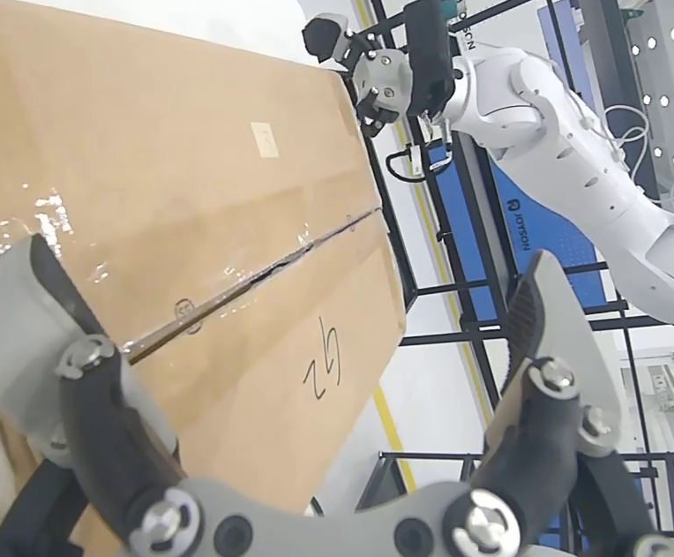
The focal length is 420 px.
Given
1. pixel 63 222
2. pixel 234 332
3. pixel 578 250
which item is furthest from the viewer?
pixel 578 250

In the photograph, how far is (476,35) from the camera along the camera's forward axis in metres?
2.58

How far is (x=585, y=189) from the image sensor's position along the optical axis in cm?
48.3

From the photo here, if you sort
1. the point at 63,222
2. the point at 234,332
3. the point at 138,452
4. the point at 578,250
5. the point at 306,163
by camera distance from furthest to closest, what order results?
the point at 578,250 > the point at 306,163 > the point at 234,332 > the point at 63,222 > the point at 138,452

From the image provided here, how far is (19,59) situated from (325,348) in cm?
20.1

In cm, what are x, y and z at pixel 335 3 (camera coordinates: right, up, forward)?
(-0.5, 159.9, 231.1)

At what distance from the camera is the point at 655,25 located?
386.6cm

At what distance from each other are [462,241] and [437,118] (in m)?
2.72

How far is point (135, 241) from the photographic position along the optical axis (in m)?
0.15

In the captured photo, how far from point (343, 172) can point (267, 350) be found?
0.554 ft

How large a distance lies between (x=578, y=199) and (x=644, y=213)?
0.07 m

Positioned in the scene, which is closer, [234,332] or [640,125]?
[234,332]

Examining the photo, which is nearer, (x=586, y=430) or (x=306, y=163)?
(x=586, y=430)

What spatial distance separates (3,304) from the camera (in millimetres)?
87

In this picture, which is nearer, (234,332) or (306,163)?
(234,332)

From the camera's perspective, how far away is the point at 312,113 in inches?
11.51

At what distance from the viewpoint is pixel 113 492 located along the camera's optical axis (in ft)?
0.23

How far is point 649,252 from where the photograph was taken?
1.615 ft

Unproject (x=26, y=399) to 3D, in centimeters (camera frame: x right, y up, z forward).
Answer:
(-6.4, -2.5, 8.5)

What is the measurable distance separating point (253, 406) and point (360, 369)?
12.2cm

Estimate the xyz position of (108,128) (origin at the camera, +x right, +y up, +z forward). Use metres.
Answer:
(-0.081, 0.053, 0.142)

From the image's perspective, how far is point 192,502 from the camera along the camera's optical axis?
63mm

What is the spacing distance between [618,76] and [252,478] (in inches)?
36.32
